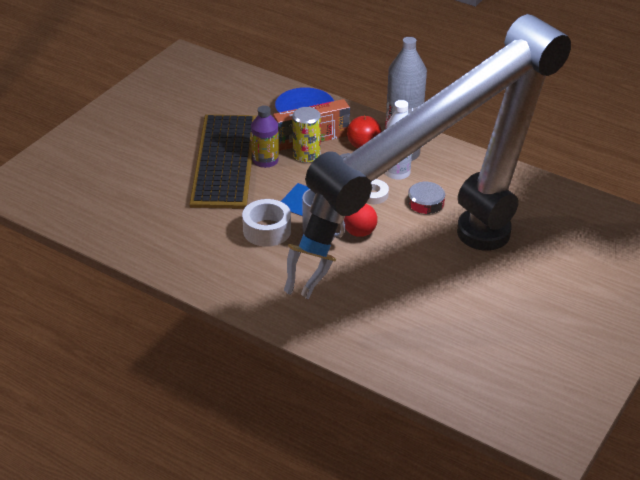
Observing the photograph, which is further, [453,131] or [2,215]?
[453,131]

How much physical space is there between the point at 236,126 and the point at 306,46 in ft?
5.08

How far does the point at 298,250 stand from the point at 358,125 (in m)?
0.62

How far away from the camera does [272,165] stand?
2808 mm

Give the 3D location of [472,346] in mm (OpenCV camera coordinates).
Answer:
(306, 214, 2362)

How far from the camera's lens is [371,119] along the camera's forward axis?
9.286 ft

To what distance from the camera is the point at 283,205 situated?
262.2 cm

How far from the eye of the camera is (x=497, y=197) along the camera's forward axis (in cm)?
250.5

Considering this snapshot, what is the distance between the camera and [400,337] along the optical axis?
238.0cm

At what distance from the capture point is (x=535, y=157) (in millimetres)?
3872

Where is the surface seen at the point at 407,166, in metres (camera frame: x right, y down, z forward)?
(0.205, -0.172, 2.760)

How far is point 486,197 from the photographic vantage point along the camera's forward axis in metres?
2.52

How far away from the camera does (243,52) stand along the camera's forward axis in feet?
14.27

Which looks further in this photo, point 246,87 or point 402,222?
point 246,87

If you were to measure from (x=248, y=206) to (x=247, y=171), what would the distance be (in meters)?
0.18

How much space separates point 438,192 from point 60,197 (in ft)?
2.85

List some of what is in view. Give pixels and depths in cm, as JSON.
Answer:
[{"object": "keyboard", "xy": [223, 163], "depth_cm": 279.4}]

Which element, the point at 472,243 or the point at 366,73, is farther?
the point at 366,73
